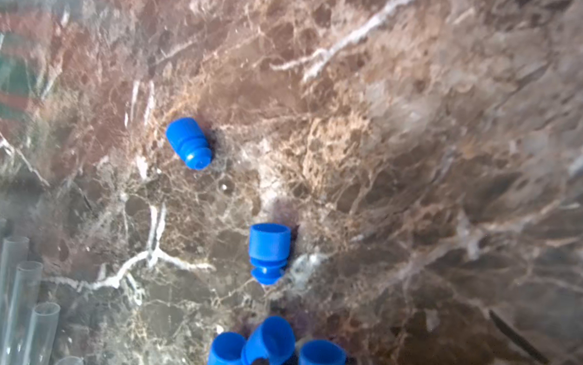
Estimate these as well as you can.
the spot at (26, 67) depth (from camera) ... 29.3 cm
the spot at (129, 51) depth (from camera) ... 19.3 cm
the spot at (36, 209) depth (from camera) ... 26.1 cm
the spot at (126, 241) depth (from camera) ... 18.0 cm
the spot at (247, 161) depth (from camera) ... 13.1 cm
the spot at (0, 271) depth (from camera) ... 29.3 cm
